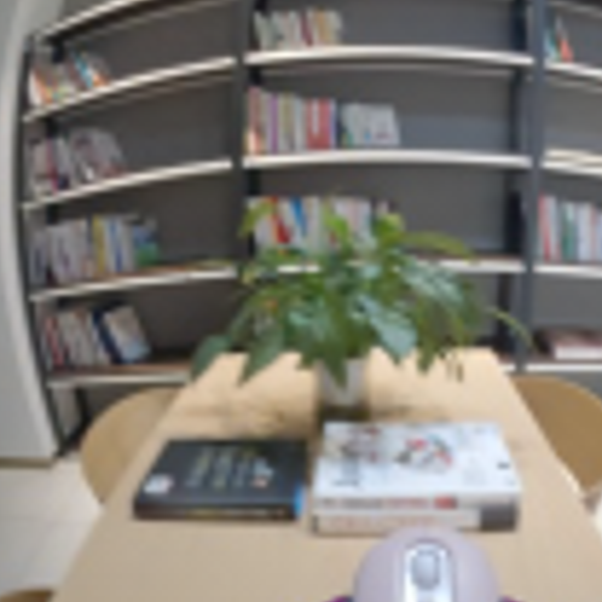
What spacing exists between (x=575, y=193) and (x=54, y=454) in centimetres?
282.1

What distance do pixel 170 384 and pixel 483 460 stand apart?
1835 millimetres

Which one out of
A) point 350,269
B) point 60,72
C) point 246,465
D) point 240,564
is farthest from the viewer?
point 60,72

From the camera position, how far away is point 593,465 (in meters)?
0.808

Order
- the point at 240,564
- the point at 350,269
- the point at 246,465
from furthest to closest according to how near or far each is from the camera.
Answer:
the point at 350,269
the point at 246,465
the point at 240,564

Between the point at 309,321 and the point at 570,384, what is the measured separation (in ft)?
2.125

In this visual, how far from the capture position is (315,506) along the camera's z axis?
1.955ft

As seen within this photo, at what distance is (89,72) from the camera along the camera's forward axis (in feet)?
6.484

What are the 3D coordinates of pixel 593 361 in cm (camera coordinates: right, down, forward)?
(122.0, 21.9, 187.3)

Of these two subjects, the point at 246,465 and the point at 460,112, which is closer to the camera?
the point at 246,465

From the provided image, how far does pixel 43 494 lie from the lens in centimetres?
208.6

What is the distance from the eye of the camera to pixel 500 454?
642mm

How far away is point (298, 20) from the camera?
6.130 feet

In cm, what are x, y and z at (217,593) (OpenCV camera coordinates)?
(-11.2, 32.2, 50.7)

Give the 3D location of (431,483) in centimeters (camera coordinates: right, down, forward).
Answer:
(16.2, 22.9, 59.6)

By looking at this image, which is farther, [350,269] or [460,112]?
[460,112]

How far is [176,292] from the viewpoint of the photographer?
241.1 centimetres

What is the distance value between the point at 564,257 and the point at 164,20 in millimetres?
2131

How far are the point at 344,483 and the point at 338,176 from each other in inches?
68.07

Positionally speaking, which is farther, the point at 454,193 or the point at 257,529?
the point at 454,193

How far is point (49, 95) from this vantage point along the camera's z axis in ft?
6.703

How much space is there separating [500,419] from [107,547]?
2.275 feet

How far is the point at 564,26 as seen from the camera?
5.995 ft
